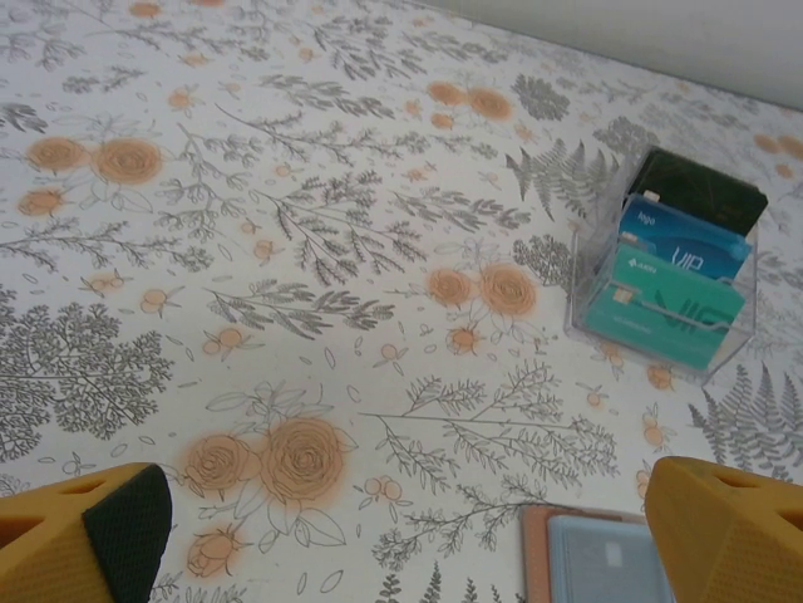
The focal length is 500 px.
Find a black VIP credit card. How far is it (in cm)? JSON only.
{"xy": [690, 187], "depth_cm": 32.7}
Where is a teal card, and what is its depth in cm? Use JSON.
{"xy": [668, 310], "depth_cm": 31.4}
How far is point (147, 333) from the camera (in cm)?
26.3
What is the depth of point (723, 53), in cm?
58.1
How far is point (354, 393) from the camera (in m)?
0.274
